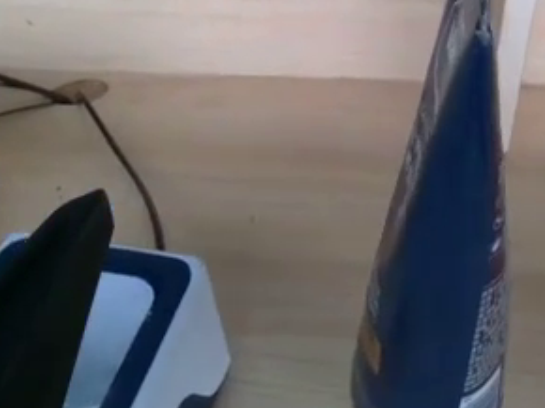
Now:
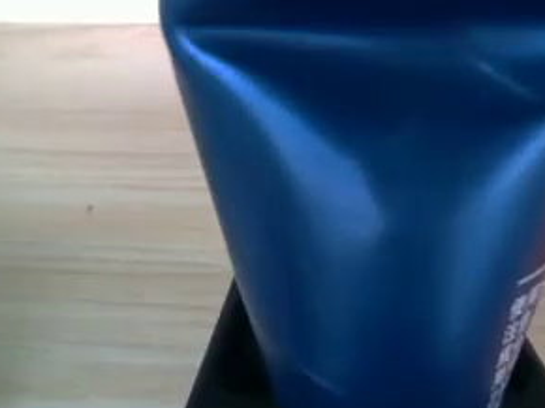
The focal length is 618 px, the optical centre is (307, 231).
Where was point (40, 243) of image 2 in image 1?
[223, 241]
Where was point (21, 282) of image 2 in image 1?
[218, 266]
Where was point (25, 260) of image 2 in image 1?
[216, 252]
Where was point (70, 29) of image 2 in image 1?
[204, 80]
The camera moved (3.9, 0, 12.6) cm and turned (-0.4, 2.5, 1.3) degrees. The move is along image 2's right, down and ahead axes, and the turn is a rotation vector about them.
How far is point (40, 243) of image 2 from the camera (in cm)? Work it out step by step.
Same point in image 1: (223, 241)
Lens distortion: small
Without the rotation = (223, 241) rotated by (0.4, -2.5, -1.3) degrees = (196, 239)
Shift in x = 196 - 40 = 156 px
Pixels from centre = 196 - 307 = -111 px
Depth = (focal length * move right - pixels from centre * move ahead) / shift = (618 * 3.9 - (-111) * 12.6) / 156 = (2410.2 - (-1398.6)) / 156 = 3808.8 / 156 = 24.4 cm
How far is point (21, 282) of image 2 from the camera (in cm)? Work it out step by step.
Same point in image 1: (218, 266)
Lens distortion: small
Without the rotation = (218, 266) rotated by (0.4, -2.5, -1.3) degrees = (191, 264)
Shift in x = 191 - 21 = 170 px
Pixels from centre = 191 - 307 = -116 px
Depth = (focal length * move right - pixels from centre * move ahead) / shift = (618 * 3.9 - (-116) * 12.6) / 170 = (2410.2 - (-1461.6)) / 170 = 3871.8 / 170 = 22.8 cm
